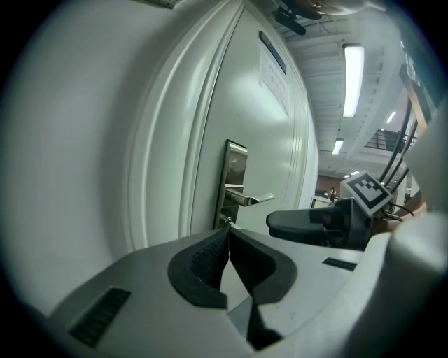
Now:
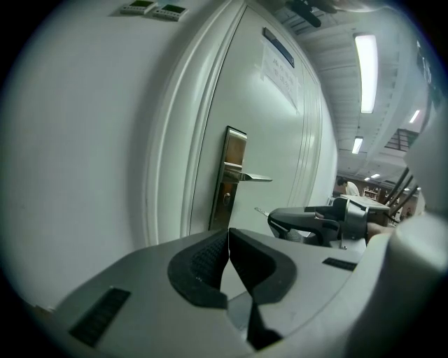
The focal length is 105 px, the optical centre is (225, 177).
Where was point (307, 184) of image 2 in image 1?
[297, 188]
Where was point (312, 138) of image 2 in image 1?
[300, 142]
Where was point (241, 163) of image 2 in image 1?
[242, 181]
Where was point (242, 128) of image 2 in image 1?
[242, 141]
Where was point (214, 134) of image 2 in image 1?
[213, 148]
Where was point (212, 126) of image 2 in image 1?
[210, 138]
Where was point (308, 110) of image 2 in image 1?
[297, 116]
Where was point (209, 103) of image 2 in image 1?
[206, 110]
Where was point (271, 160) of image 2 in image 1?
[268, 171]
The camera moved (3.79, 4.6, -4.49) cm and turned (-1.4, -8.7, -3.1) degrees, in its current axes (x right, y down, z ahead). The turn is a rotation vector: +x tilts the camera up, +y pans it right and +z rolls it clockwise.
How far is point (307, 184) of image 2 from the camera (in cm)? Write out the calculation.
In image 1: (297, 188)
Lens distortion: too large to triangulate
Depth by eye ≈ 71.6 cm
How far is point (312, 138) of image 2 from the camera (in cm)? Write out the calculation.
In image 1: (300, 142)
Lens distortion: too large to triangulate
Depth by eye ≈ 63.0 cm
